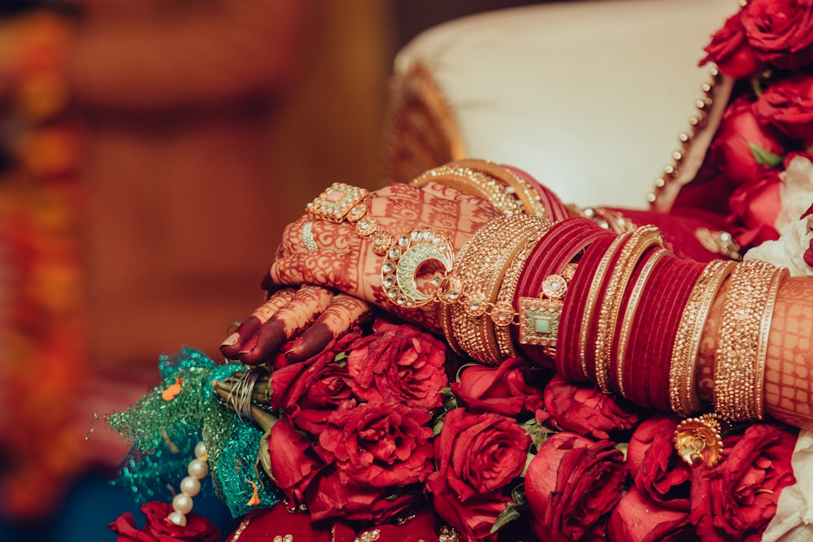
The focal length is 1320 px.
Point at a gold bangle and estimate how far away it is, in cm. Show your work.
Position in the image: (616, 297)
Edge pixels: (598, 386), (642, 227)
Size in pixels = √((642 - 598)² + (386 - 227)²) = 165 px
Real size ≈ 6.6 cm
Depth = focal length · real size / size in pixels = 1320 · 6.6 / 165 = 52.8 cm
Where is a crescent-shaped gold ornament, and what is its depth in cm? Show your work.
Position in the image: (411, 263)
Edge pixels: (391, 301), (434, 231)
Size in pixels = √((434 - 391)² + (301 - 231)²) = 82 px
Real size ≈ 3.5 cm
Depth = focal length · real size / size in pixels = 1320 · 3.5 / 82 = 56.3 cm
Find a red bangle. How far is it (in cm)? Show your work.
Position in the image: (658, 332)
Edge pixels: (640, 404), (676, 256)
Size in pixels = √((676 - 640)² + (404 - 256)²) = 152 px
Real size ≈ 6.0 cm
Depth = focal length · real size / size in pixels = 1320 · 6.0 / 152 = 52.1 cm
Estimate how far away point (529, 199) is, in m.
0.616
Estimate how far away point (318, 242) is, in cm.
59.2
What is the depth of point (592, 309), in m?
0.529
